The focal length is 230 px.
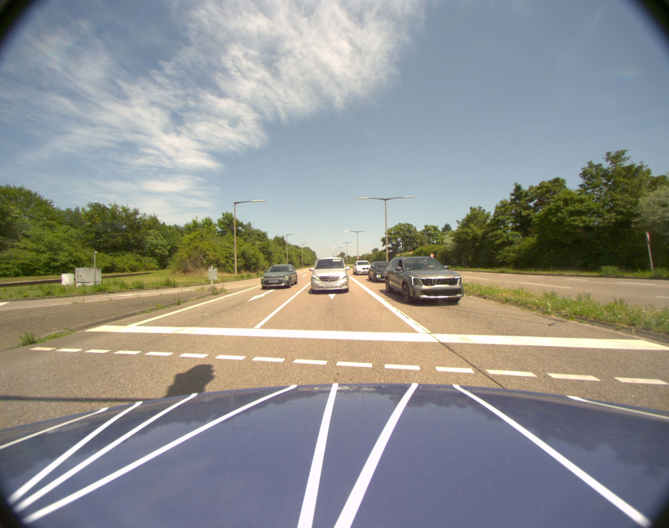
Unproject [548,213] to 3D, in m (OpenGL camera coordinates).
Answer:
(19.33, 4.85, -21.41)

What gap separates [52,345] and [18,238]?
4586 centimetres

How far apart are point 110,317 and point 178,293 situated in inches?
300

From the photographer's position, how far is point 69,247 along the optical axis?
108 feet

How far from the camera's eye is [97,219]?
141 feet

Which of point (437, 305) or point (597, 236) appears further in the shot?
point (597, 236)

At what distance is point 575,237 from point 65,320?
32431 millimetres

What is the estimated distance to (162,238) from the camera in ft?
172

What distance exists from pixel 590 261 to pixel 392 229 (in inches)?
2081

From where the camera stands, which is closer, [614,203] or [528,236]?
[614,203]

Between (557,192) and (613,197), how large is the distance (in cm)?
803

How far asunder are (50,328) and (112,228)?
52139 millimetres

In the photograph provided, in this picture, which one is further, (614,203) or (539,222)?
(539,222)

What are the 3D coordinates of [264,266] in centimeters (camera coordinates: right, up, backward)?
(-1278, 8, -4242)

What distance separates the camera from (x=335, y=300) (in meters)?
10.2

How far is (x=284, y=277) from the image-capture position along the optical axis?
1463 centimetres

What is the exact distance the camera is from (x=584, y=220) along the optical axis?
1950 cm

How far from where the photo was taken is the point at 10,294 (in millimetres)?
13705

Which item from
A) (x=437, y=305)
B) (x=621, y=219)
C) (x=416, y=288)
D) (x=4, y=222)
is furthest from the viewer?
(x=4, y=222)

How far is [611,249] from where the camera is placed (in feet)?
61.8

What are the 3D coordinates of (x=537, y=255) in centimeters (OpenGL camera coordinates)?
(2109, 118, -2461)

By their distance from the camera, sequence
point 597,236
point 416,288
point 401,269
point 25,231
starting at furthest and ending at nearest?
point 25,231 > point 597,236 > point 401,269 > point 416,288

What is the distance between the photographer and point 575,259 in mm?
21219
